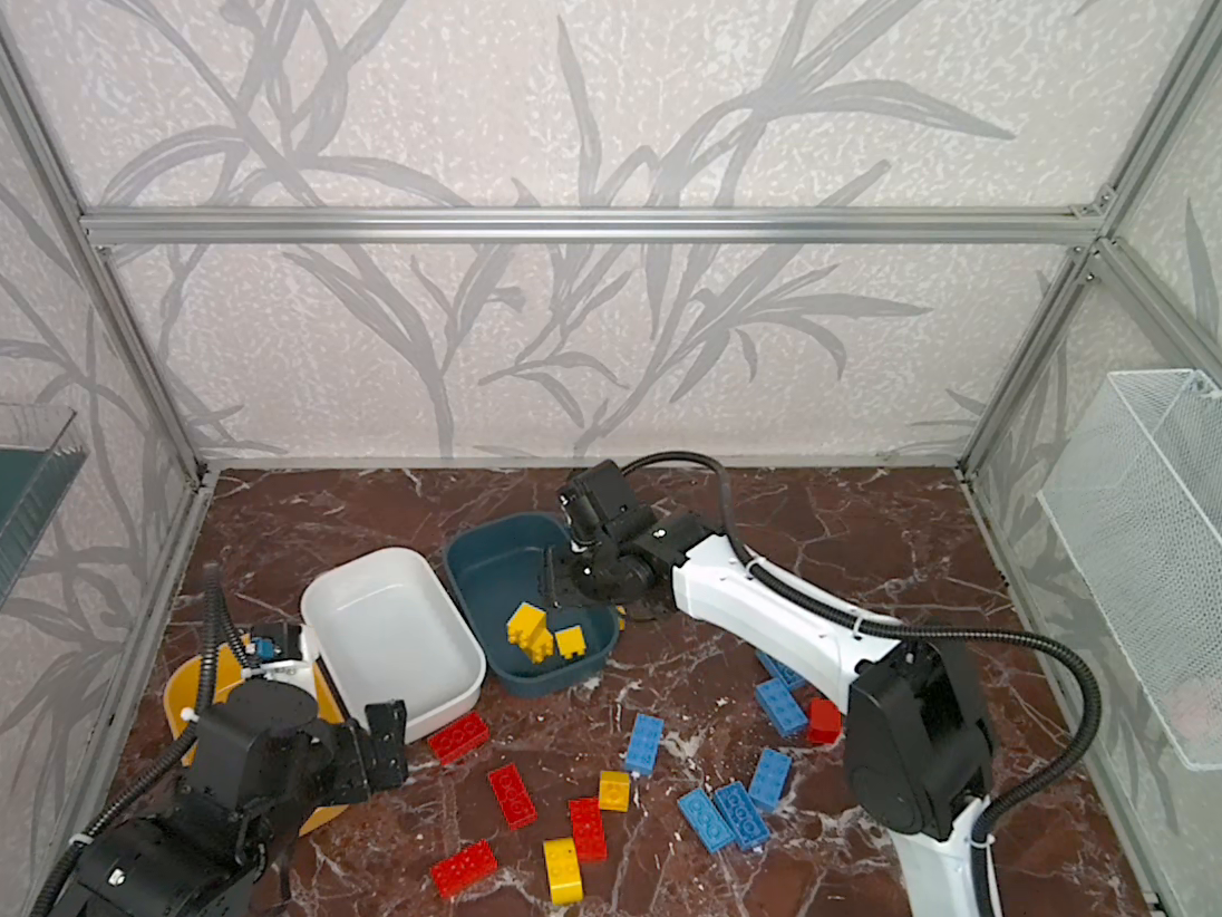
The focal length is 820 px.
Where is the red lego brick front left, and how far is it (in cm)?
(474, 864), 84.4 cm
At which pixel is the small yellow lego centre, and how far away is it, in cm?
(613, 795), 89.6 cm
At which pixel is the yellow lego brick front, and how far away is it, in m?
(562, 861), 0.845 m
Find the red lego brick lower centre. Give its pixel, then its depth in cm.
(590, 828), 86.3 cm
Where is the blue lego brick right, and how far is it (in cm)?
(768, 783), 90.3 cm
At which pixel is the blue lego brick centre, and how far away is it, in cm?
(646, 744), 93.5 cm
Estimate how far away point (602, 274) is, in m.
1.034
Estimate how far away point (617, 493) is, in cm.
74.1
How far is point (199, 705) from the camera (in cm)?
49.7
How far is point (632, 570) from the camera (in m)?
0.686
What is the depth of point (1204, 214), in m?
0.848
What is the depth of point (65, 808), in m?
0.952
